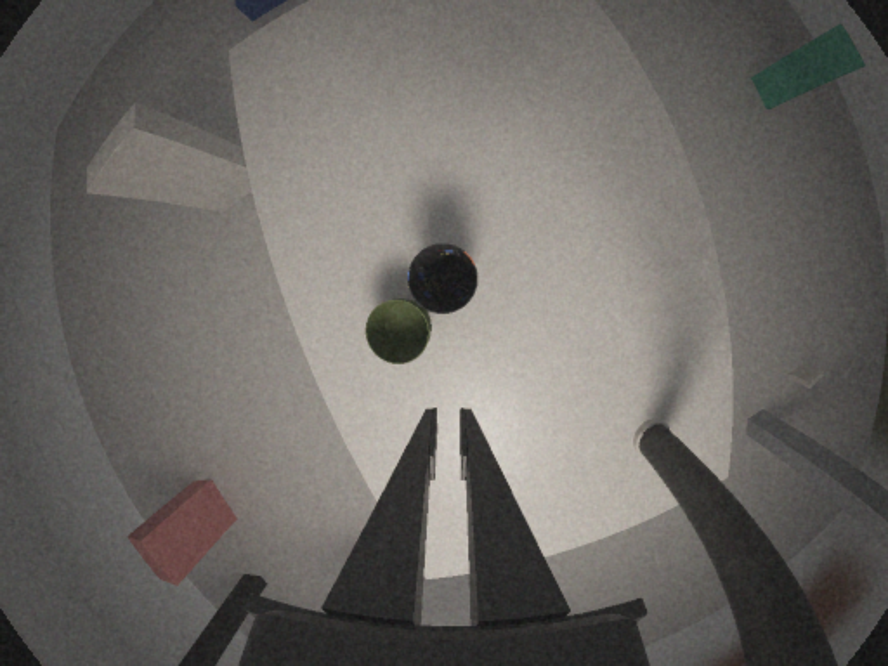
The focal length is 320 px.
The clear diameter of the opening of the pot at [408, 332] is 100 mm.
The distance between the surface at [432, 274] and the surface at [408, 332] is 113 mm.
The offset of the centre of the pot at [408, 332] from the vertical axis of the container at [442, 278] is 115 mm.
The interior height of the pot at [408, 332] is 83 mm.
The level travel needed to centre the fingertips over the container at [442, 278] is 68 mm.
